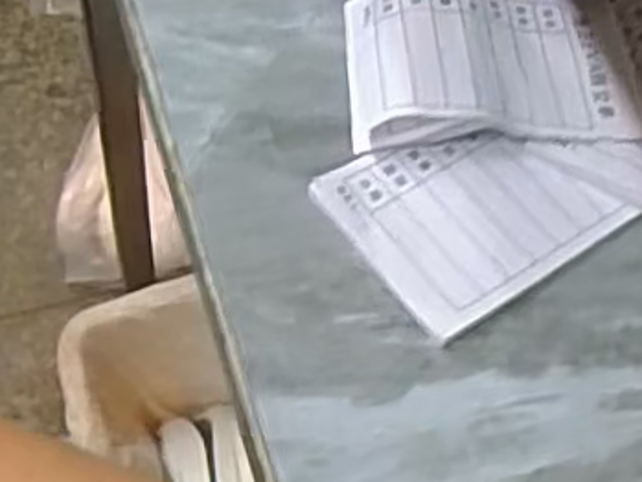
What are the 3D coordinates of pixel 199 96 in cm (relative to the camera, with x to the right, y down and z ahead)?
(-5.3, -6.2, 49.1)

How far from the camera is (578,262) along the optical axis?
1.494 feet

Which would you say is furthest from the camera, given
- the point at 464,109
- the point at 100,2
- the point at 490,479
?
the point at 100,2

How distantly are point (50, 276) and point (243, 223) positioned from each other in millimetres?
1137

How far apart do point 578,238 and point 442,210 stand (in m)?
0.054

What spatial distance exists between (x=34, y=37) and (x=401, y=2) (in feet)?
4.635

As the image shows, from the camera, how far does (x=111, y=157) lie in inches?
37.19

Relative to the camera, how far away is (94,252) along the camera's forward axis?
150.8 cm

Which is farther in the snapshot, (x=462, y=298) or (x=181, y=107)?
(x=181, y=107)

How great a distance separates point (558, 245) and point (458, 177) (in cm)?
4.9

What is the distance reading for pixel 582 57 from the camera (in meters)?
0.504

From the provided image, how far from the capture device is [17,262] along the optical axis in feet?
5.131

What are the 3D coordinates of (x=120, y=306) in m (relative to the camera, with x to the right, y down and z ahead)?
(-0.167, 0.054, 0.943)

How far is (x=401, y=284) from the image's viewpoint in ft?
1.458

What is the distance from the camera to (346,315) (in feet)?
1.451

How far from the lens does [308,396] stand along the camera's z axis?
0.422 metres

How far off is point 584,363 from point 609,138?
9.9cm

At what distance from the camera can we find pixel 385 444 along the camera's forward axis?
16.37 inches

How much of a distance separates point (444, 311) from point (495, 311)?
20 mm

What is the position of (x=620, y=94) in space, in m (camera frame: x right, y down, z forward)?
(0.128, -0.063, 0.496)

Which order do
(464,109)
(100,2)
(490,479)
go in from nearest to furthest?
(490,479) < (464,109) < (100,2)

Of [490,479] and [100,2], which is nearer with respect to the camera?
[490,479]

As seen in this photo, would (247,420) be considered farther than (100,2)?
No
